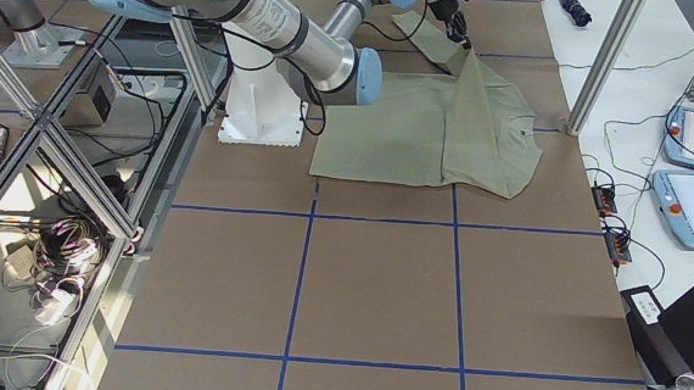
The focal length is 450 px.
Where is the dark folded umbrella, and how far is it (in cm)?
(581, 17), 196.2 cm
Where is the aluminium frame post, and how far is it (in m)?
(625, 31), 1.132 m
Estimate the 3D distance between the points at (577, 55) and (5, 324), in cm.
261.0
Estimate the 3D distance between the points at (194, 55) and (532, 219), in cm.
106.8
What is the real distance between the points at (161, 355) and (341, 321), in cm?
41.7
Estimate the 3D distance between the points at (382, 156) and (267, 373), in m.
0.72
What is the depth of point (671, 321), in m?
1.00
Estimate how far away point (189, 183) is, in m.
1.31
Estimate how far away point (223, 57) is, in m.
1.31
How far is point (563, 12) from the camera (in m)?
2.06
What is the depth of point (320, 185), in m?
1.32
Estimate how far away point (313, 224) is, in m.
1.24
